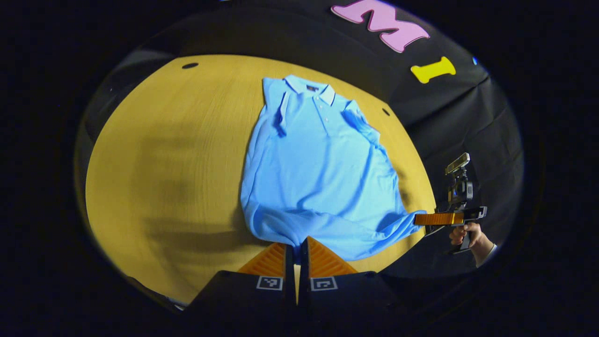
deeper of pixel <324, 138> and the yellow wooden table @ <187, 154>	Pixel <324, 138>.
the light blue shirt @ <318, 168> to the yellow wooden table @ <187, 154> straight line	21 cm.
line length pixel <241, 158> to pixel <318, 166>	13 cm.
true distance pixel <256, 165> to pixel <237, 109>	14 cm.
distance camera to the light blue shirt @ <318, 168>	25 cm.
